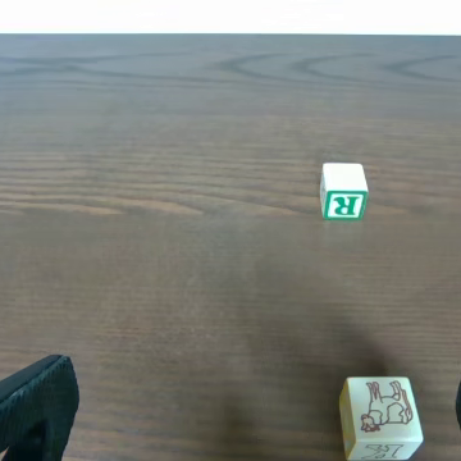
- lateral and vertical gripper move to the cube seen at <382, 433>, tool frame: right 52 millimetres / down 87 millimetres
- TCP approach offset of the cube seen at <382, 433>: 53 millimetres
